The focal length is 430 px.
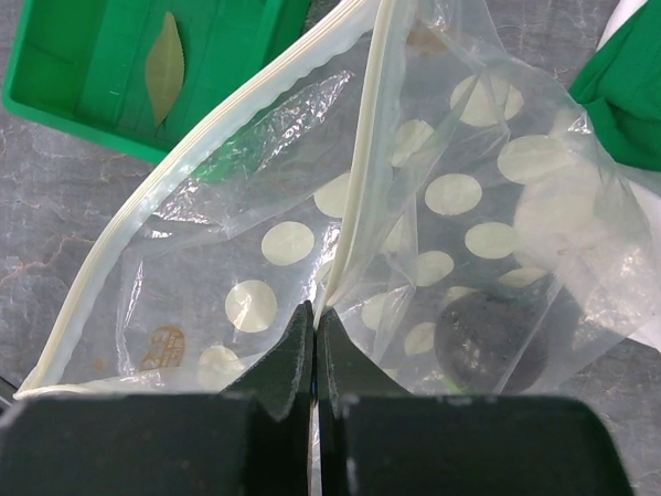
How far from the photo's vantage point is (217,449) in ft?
0.102

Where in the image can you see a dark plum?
[489,340]

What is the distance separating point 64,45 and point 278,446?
1.563ft

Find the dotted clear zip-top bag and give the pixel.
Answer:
(446,200)

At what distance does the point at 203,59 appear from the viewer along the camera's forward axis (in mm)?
379

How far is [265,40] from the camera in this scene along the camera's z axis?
297mm

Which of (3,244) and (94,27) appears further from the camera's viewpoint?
(3,244)

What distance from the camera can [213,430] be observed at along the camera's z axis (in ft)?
0.105

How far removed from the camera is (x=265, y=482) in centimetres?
4.3

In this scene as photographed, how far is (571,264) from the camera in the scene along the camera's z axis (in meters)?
0.268

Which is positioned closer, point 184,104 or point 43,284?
point 184,104

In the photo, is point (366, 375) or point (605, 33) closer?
point (366, 375)

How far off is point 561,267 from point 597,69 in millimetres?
125

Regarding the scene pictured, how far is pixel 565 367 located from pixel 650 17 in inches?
8.41

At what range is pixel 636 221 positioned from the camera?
0.252 metres

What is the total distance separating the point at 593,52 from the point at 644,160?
0.084 metres

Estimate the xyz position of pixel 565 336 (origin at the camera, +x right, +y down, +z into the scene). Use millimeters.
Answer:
(148, 56, 272)

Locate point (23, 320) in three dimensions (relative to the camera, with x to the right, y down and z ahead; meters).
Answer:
(-0.322, 0.076, 0.442)

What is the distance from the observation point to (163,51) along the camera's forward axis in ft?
1.275
